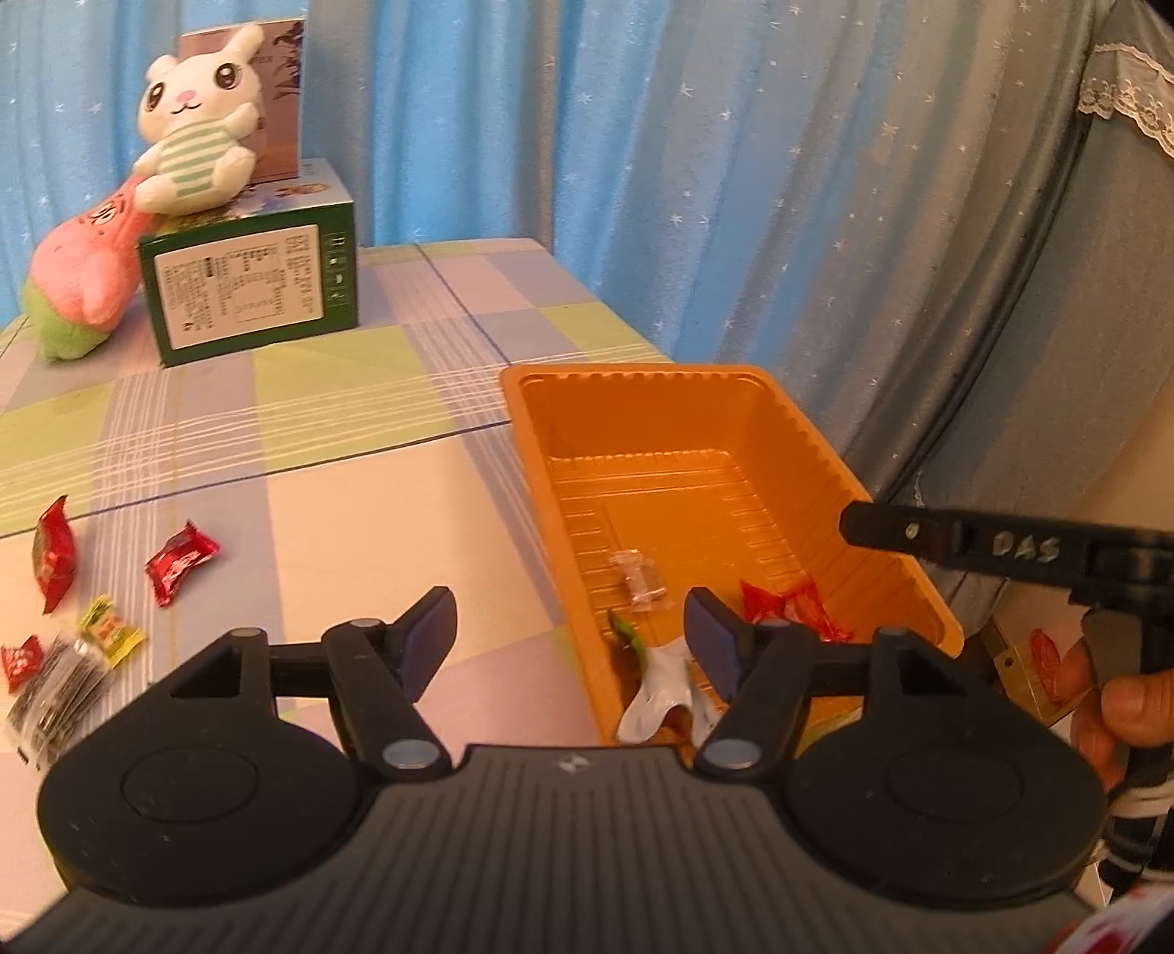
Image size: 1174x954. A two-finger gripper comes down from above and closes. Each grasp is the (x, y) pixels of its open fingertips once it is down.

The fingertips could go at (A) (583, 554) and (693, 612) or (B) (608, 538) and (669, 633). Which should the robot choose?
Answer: B

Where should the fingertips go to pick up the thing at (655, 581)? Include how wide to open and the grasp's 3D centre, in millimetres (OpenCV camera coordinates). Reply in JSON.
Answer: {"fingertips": [[605, 591], [668, 575]], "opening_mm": 44, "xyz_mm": [39, 72, 324]}

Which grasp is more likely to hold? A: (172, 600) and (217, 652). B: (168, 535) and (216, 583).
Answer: B

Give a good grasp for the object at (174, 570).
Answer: [[165, 536], [203, 594]]

